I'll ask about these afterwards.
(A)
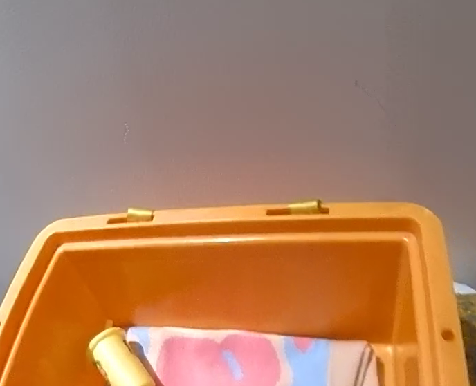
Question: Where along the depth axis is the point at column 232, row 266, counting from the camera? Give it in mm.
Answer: It's roughly 284 millimetres from the lens.

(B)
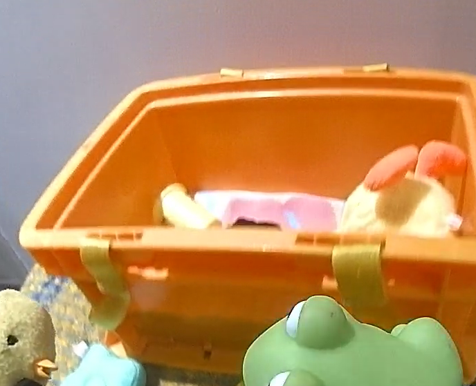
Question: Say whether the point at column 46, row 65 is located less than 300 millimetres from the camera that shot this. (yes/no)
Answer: No

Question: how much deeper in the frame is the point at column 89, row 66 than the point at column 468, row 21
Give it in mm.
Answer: The gap is 135 millimetres.

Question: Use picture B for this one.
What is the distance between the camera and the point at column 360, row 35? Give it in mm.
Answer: That's 352 millimetres.

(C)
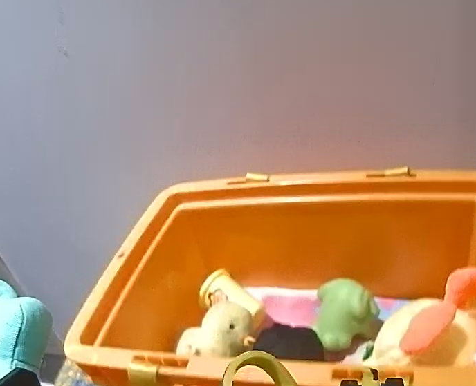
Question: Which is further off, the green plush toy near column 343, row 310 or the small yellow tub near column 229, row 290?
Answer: My answer is the small yellow tub.

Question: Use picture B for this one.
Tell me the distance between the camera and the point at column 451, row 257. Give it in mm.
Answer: About 158 millimetres.

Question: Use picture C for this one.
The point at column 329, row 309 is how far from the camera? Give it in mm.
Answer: Roughly 320 millimetres from the viewpoint.

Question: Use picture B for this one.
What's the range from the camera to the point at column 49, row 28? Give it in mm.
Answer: I'd estimate 423 millimetres.

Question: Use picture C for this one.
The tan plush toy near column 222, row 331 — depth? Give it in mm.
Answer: Roughly 311 millimetres.

